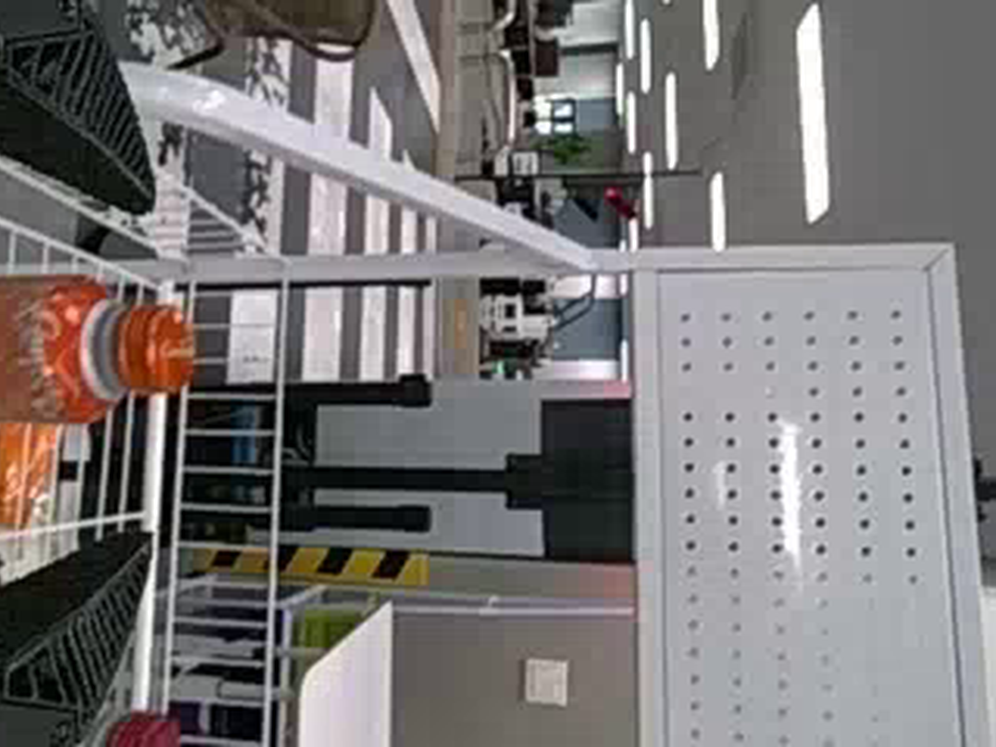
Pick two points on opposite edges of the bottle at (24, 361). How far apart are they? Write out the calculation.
True span ≈ 5.8 cm
Edge pixels: (24, 278), (24, 421)
Span in pixels = 421 - 278 = 143 px
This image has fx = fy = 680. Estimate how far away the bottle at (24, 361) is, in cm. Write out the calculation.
Depth = focal length × true span / span in pixels = 680 × 5.8 / 143 = 27.6 cm
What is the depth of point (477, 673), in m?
2.023
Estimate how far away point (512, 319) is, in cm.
837.7
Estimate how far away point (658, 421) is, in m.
0.427
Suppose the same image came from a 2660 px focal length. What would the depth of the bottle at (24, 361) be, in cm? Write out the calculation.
Depth = focal length × true span / span in pixels = 2660 × 5.8 / 143 = 107.9 cm
